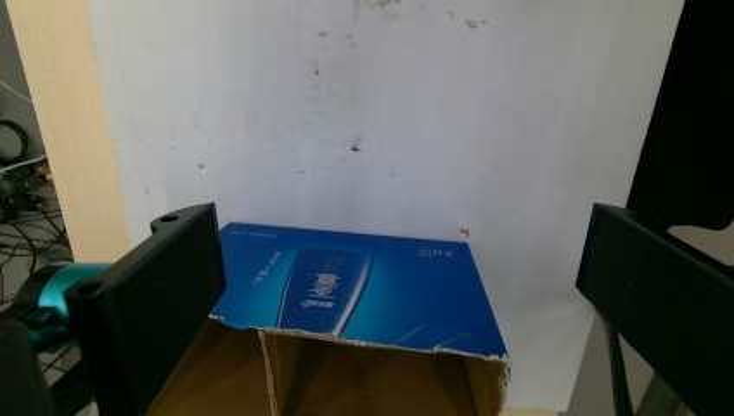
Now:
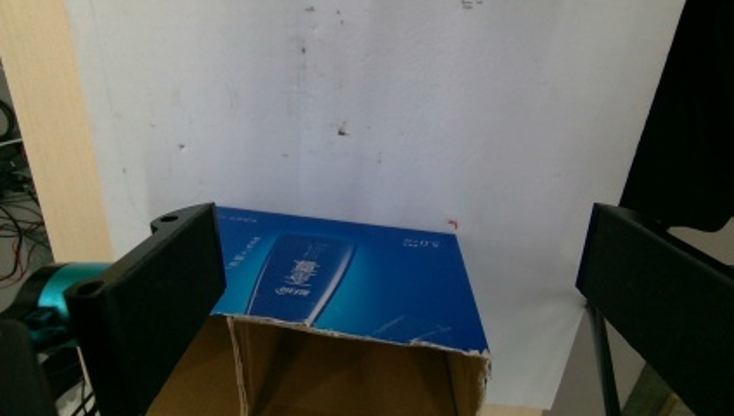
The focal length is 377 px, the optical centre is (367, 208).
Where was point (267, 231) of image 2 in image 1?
[287, 246]
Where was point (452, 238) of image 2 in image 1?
[465, 246]
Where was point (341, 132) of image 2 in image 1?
[355, 148]
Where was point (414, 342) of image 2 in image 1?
[437, 349]
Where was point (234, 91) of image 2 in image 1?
[251, 112]
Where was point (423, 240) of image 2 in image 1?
[436, 249]
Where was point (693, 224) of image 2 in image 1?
[697, 222]
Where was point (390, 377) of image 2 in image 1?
[410, 383]
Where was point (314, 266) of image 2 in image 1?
[335, 278]
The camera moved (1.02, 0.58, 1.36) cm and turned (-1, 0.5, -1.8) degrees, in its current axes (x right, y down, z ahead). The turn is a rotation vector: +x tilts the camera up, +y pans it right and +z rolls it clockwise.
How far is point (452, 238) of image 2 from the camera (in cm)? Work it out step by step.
Same point in image 1: (465, 246)
Lens distortion: small
Corrected for the turn = (465, 246) rotated by (1, -0.5, 1.8) degrees = (460, 242)
Parallax in x = 460 - 452 = 8 px, too small to triangulate
Depth ≈ 35.2 cm
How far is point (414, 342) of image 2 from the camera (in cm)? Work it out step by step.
Same point in image 1: (437, 349)
Lens distortion: small
Corrected for the turn = (437, 349) rotated by (1, -0.5, 1.8) degrees = (429, 343)
Parallax in x = 429 - 414 = 15 px
Pixels from centre = 429 - 367 = 62 px
Depth = (focal length × move right - pixels from centre × move ahead) / parallax = (377 × 1.02 - 62 × 1.36) / 15 = (384.54 - 84.32) / 15 = 300.22 / 15 = 20.0 cm
